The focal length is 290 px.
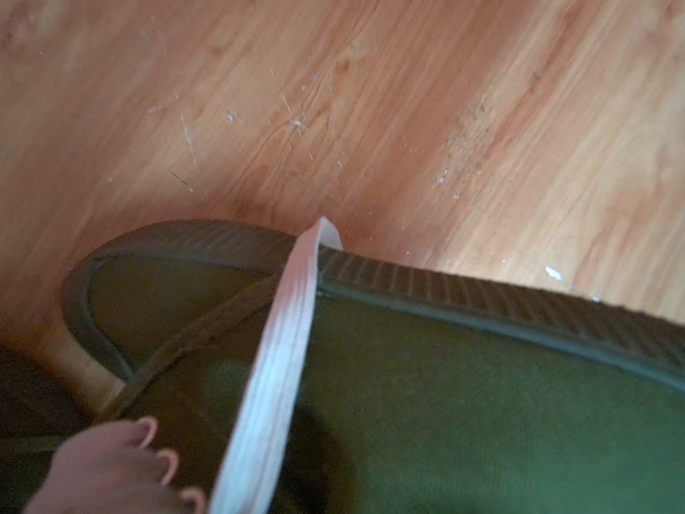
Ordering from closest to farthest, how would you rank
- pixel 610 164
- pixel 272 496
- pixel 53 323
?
pixel 272 496, pixel 53 323, pixel 610 164

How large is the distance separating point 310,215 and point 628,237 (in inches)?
8.60

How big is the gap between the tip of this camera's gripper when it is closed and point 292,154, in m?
0.145

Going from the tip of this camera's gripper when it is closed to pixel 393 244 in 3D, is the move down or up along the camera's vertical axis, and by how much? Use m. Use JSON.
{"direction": "up", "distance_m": 0.056}

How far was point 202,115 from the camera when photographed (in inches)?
7.03

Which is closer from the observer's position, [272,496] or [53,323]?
[272,496]

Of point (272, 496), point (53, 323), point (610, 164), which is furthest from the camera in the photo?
point (610, 164)

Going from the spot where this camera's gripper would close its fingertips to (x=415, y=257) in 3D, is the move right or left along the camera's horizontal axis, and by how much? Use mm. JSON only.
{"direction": "right", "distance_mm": 55}

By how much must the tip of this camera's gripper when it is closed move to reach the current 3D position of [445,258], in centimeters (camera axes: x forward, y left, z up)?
(10.1, -7.5, 4.7)

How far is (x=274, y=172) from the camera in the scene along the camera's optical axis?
184 millimetres

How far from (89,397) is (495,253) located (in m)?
0.275

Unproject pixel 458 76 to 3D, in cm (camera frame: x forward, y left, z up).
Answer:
(19.8, -7.8, 11.5)

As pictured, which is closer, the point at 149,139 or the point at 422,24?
the point at 149,139

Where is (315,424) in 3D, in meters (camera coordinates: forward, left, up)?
(0.071, 0.007, -0.038)

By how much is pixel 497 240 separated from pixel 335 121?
0.431 feet

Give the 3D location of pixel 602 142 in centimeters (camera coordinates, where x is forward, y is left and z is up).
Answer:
(21.0, -17.8, 7.4)

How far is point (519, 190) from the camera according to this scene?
204 mm

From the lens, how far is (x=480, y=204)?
0.201 m

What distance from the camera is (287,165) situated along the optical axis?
185mm

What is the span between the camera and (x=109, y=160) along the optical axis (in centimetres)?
17.2

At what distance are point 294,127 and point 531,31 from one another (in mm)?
175

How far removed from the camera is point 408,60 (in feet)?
0.637

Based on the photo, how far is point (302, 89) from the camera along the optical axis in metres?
0.186

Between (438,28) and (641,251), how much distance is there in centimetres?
20.0

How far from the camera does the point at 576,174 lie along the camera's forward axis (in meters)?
0.209

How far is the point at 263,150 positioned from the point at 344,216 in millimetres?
66

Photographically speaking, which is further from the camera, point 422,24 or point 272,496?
point 422,24
